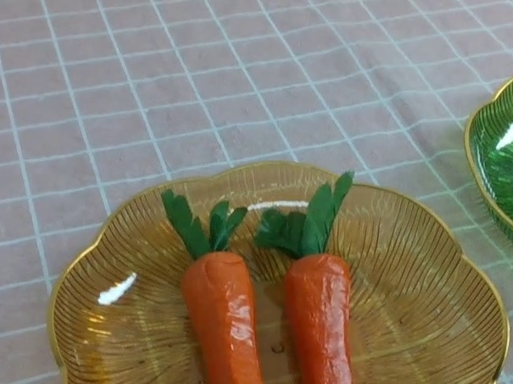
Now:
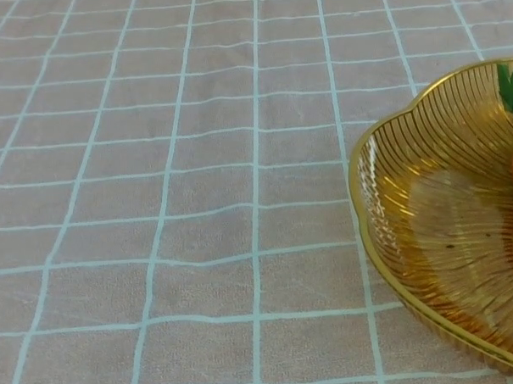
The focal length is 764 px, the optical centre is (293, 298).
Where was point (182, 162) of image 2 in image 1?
out of view
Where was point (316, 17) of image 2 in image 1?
[3, 103]
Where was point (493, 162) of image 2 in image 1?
[168, 268]
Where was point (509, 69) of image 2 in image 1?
[171, 195]
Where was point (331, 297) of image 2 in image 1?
out of view
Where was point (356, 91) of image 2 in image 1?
[50, 196]
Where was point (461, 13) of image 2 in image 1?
[137, 95]
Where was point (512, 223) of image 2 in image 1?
[187, 331]
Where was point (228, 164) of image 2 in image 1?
out of view
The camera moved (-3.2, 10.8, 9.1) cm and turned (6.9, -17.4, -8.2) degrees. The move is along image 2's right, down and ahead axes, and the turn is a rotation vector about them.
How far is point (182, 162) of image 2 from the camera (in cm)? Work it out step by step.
In image 1: out of view, so can't triangulate
Depth ≈ 41.7 cm
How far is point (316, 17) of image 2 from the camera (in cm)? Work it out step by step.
In image 1: (3, 103)
Lens distortion: small
Corrected for the turn = (3, 103) rotated by (-6.9, 17.4, 8.2) degrees = (272, 187)
Disparity in y = 187 − 17 = 170 px
Pixels from centre = 187 − 298 = -111 px
Depth = (focal length × move down − pixels from centre × move ahead) / disparity = (764 × 10.8 − (-111) × 9.1) / 170 = (8251.2 − (-1010.1)) / 170 = 9261.3 / 170 = 54.5 cm
